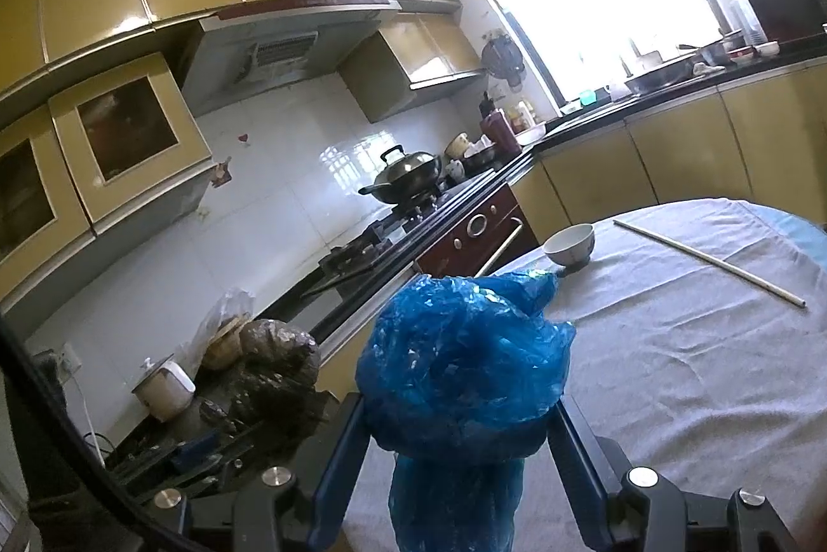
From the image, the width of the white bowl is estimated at 10.1 cm.
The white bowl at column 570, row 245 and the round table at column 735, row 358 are 47.5 cm apart.
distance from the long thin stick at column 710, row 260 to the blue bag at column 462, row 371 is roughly 57.0 cm
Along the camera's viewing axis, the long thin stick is 50.9 cm out.
